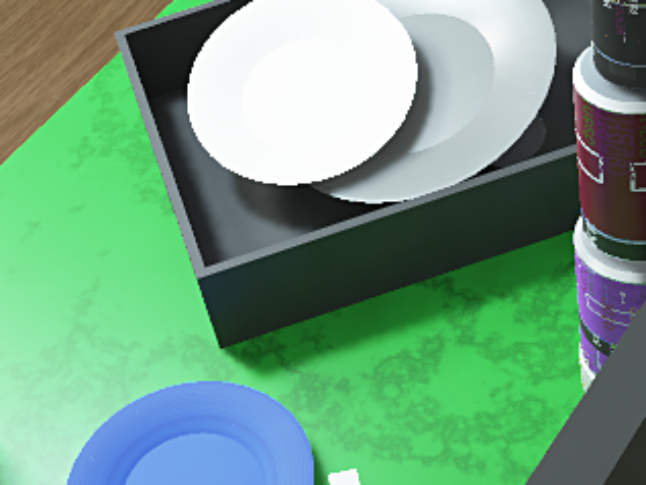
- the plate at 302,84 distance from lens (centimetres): 116.4
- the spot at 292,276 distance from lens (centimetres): 103.7
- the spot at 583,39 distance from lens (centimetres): 122.9
